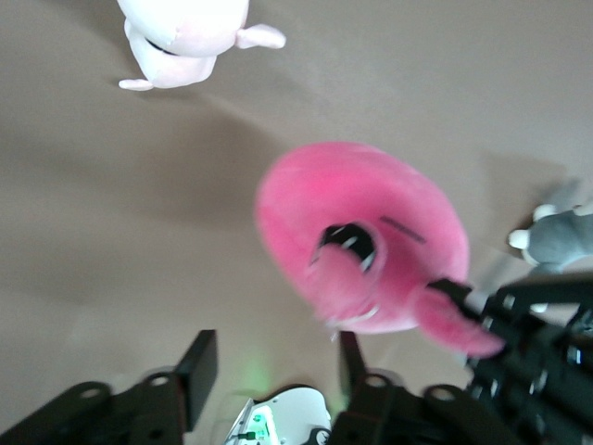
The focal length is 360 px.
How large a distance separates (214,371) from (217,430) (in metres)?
0.65

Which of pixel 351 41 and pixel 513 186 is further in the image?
pixel 513 186

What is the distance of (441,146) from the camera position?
590mm

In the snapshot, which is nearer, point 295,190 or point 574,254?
point 295,190

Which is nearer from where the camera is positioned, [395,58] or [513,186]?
[395,58]

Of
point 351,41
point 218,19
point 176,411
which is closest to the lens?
point 176,411

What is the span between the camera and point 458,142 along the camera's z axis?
0.60 meters

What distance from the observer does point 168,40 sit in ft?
0.92

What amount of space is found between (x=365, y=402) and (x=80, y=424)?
0.259ft

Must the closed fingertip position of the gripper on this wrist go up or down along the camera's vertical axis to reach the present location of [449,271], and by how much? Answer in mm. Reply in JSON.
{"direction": "up", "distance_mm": 24}

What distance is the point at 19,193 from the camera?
0.42 m

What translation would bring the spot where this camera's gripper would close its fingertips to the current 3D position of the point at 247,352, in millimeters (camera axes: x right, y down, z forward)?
(-81, 163, 474)

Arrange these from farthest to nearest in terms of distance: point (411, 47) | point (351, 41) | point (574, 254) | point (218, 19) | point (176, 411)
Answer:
1. point (574, 254)
2. point (411, 47)
3. point (351, 41)
4. point (218, 19)
5. point (176, 411)

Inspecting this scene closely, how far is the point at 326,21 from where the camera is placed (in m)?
0.45

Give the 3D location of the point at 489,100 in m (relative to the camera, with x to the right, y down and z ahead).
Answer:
(0.312, -0.206, 0.584)

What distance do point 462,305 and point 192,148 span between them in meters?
0.36

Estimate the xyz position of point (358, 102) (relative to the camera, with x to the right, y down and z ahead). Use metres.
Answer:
(0.083, -0.176, 0.510)

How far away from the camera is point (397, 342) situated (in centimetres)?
75.8

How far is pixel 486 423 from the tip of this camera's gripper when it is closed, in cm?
9.3

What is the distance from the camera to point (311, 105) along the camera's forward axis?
1.606ft

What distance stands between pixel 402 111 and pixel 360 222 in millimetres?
309

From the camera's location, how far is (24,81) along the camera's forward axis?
1.236 ft

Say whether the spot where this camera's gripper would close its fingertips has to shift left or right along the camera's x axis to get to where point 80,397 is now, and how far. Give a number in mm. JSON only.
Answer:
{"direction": "left", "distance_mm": 54}

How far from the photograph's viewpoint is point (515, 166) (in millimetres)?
665

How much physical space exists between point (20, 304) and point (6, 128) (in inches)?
9.14

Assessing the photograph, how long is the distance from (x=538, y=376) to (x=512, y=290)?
0.203 ft

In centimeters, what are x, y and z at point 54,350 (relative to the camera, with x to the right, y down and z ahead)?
(-35.6, 18.0, 51.6)
